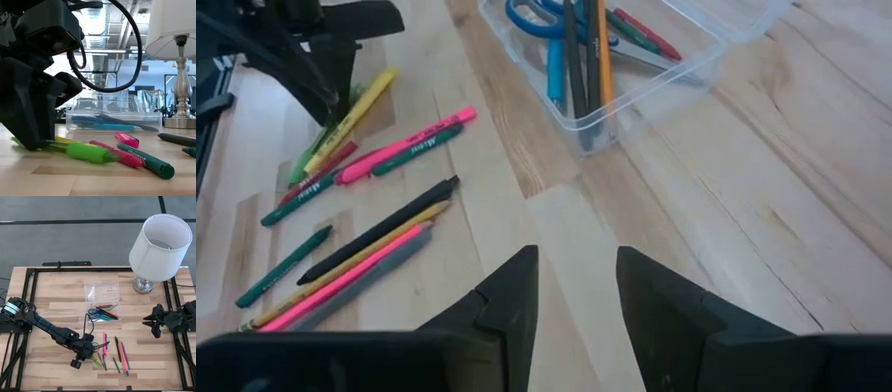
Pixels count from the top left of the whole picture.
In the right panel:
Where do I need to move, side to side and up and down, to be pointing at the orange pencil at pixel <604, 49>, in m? right 0.035 / up 0.069
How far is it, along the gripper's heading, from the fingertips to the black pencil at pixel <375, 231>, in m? 0.148
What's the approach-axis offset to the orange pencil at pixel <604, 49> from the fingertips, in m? 0.208
